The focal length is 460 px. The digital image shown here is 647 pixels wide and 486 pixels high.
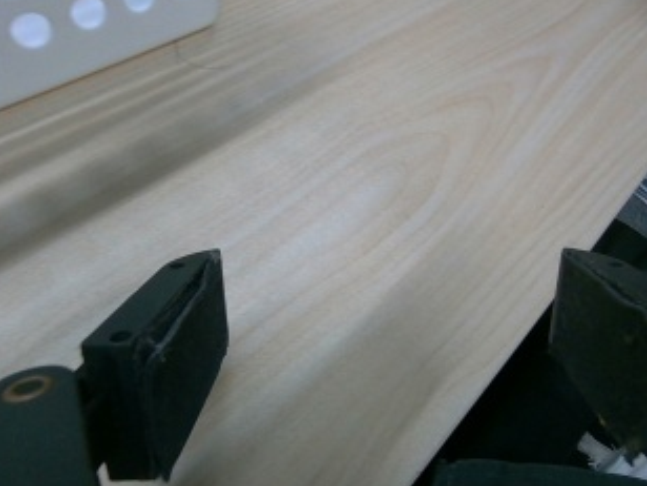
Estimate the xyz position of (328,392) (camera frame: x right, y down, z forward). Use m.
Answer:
(0.001, 0.037, 0.113)

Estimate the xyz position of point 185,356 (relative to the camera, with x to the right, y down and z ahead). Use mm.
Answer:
(-22, 19, 76)

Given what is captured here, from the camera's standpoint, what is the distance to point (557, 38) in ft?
0.66

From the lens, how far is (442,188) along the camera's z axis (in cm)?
14.9

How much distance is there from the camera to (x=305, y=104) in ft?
0.51

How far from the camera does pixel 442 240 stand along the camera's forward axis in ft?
0.46

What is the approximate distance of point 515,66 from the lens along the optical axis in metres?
0.18

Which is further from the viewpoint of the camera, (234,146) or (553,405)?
(553,405)

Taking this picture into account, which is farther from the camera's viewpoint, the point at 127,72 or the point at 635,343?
the point at 127,72

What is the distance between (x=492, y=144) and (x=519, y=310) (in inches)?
2.50

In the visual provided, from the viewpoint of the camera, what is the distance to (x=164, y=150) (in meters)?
0.14

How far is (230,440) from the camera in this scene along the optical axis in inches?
4.13

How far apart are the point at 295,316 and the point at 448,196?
65 mm

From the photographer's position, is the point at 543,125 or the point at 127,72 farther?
the point at 543,125

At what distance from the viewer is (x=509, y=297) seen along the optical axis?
0.441 feet

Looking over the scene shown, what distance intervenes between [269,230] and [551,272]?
9.0 centimetres

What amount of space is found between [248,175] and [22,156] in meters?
0.06

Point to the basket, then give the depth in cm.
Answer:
[34,43], 12.3 cm
